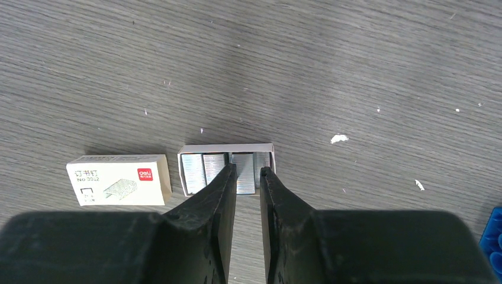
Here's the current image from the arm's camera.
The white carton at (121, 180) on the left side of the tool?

Yes

